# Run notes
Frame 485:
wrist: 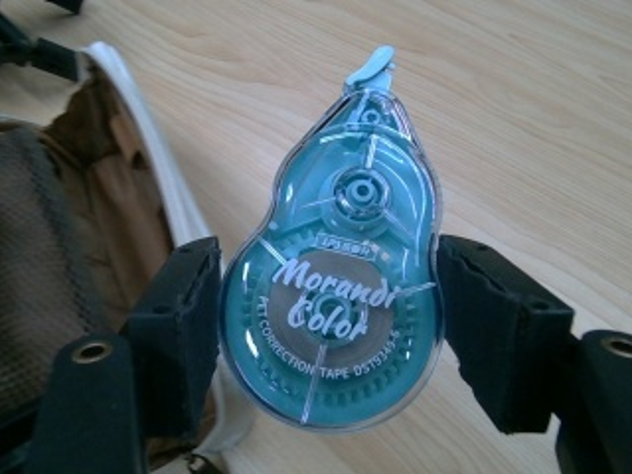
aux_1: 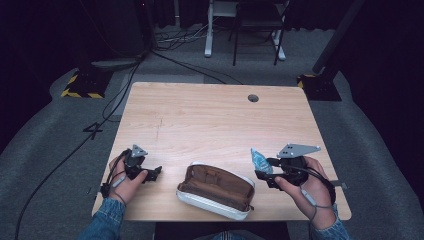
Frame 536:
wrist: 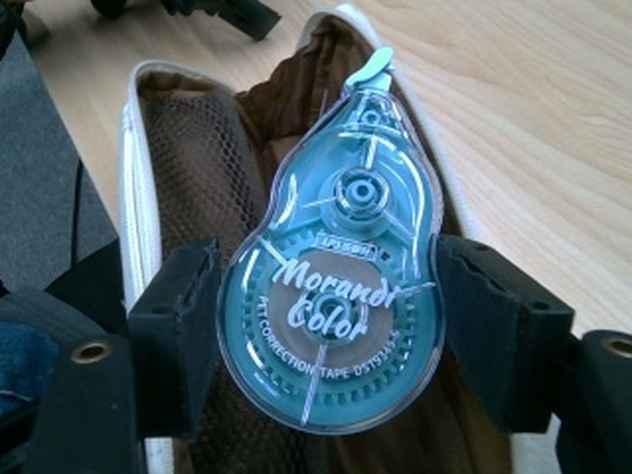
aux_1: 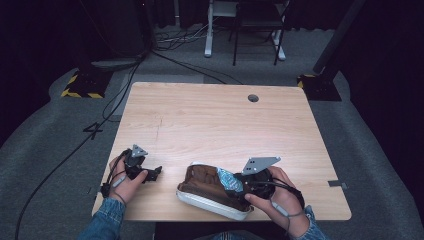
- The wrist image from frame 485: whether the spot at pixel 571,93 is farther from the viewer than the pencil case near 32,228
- yes
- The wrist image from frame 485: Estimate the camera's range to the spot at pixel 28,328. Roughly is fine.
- 179 mm
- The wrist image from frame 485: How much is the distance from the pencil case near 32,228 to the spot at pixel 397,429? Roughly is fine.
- 211 mm
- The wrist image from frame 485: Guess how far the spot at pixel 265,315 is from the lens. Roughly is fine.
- 88 mm
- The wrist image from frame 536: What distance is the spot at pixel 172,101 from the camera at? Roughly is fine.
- 203 mm
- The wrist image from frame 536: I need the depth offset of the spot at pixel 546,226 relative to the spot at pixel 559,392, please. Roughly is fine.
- 168 mm
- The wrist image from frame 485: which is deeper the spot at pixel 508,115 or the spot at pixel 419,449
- the spot at pixel 508,115
